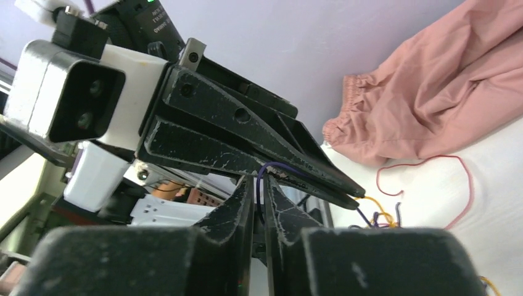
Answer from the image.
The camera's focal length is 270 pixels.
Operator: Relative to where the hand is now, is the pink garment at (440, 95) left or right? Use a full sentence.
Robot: The pink garment at (440, 95) is positioned to the gripper's right.
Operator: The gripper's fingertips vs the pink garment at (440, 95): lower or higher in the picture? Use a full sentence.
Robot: The gripper's fingertips are lower in the picture.
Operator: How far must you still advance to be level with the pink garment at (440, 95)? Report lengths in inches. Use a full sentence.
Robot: The forward distance from the fingertips along the gripper's pointing direction to the pink garment at (440, 95) is 8.6 in.
